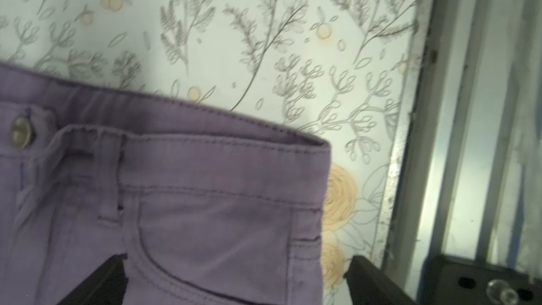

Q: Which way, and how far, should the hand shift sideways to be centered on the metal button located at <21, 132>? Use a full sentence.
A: Laterally, the metal button located at <21, 132> lies away from the gripper tips by 131 mm left.
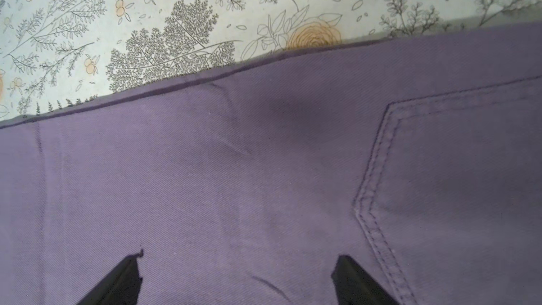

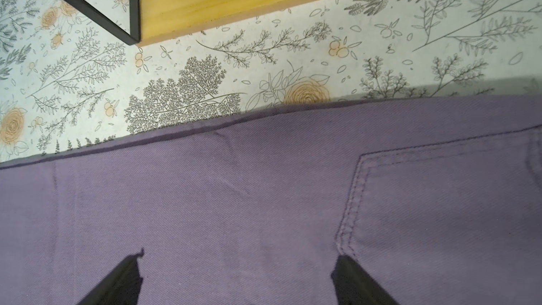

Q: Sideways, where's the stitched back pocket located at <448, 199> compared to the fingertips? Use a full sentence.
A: The left/right displacement of the stitched back pocket located at <448, 199> relative to the tool tip is 151 mm right.
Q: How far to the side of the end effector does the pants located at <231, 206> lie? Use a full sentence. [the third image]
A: The side offset from the fingertips to the pants located at <231, 206> works out to 6 mm left.
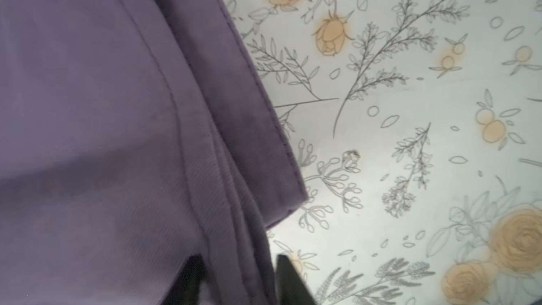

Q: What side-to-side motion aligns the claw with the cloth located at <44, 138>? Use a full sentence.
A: The lateral offset of the cloth located at <44, 138> from the gripper fingertips is 93 mm left.
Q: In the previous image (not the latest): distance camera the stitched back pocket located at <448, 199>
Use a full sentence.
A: The estimated depth of the stitched back pocket located at <448, 199> from the camera is 174 mm.
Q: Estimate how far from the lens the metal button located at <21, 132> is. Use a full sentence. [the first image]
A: The z-distance from the camera to the metal button located at <21, 132> is 145 mm.
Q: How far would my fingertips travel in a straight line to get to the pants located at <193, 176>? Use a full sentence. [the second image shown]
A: From the fingertips, the distance to the pants located at <193, 176> comes to 111 mm.
